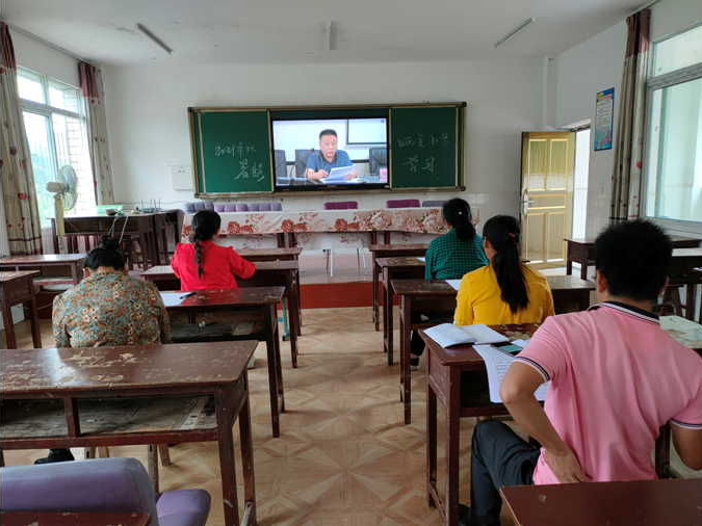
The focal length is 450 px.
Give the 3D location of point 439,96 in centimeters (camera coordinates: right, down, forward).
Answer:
(136, -257, 692)

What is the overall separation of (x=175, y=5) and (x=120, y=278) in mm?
3824

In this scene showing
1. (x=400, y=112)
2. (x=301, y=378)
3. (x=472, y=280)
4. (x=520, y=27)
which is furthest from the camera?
(x=400, y=112)

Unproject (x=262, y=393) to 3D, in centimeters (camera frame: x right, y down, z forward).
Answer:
(-54, 80, 274)

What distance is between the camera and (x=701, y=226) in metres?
4.11

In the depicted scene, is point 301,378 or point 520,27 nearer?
point 301,378

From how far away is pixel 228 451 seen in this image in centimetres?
133

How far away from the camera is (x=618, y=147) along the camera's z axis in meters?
4.98

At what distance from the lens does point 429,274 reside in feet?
9.12

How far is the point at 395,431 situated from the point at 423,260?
1.37 metres

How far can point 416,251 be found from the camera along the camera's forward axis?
4.01 m

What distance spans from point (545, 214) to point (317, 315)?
418cm

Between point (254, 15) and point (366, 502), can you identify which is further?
point (254, 15)

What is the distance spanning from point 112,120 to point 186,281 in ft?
17.5

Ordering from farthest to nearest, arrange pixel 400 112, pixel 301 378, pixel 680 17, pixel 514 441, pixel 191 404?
pixel 400 112, pixel 680 17, pixel 301 378, pixel 191 404, pixel 514 441

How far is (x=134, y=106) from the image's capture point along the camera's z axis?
6.84 meters

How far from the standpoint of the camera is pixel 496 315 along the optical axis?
5.88 feet

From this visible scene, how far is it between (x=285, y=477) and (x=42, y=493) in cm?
124

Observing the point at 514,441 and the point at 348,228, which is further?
the point at 348,228

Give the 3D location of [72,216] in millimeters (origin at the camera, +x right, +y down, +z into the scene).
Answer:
(-3117, -517, 5035)

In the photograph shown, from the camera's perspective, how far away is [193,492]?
1206mm

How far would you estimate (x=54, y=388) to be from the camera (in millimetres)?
1226

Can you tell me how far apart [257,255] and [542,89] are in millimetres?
5463
